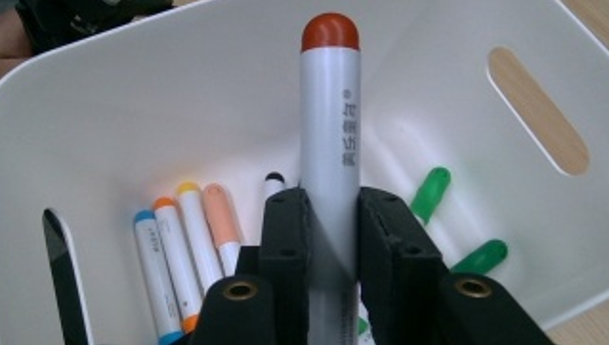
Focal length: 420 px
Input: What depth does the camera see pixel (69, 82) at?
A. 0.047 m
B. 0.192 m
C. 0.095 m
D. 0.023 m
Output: B.
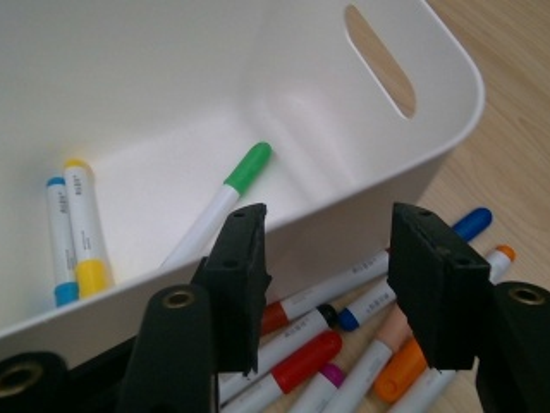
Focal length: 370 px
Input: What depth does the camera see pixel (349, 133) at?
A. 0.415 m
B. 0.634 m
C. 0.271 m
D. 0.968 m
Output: C.
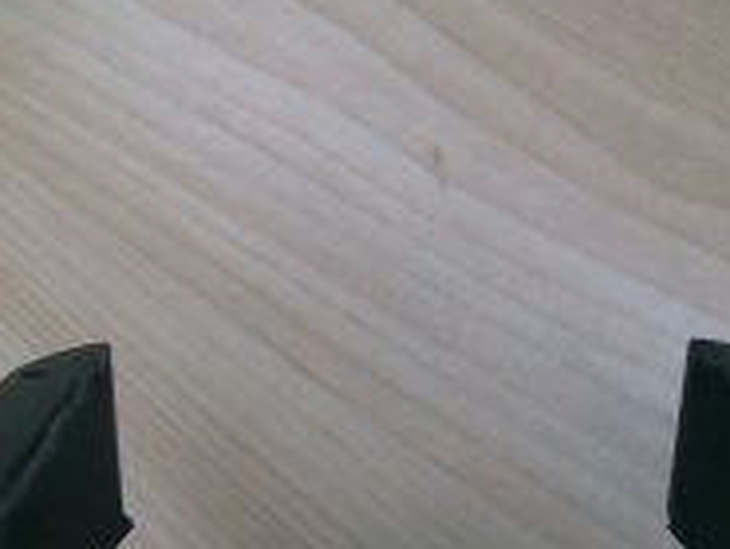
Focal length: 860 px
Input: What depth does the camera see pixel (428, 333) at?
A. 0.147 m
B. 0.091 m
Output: A.
